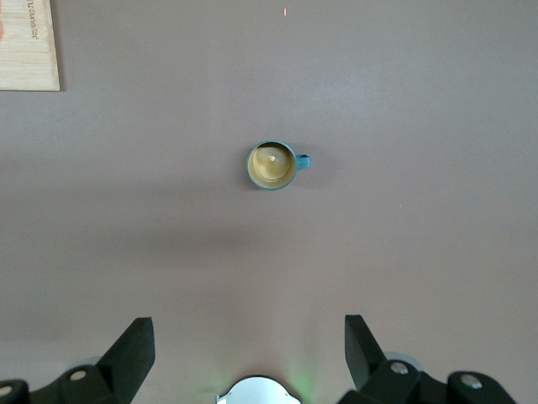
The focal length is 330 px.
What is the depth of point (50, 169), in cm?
63.4
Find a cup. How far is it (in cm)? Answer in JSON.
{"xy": [273, 164], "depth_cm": 61.7}
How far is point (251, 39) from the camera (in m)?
0.57
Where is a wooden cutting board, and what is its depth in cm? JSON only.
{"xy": [29, 66], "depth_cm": 58.8}
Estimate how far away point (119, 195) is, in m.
0.64
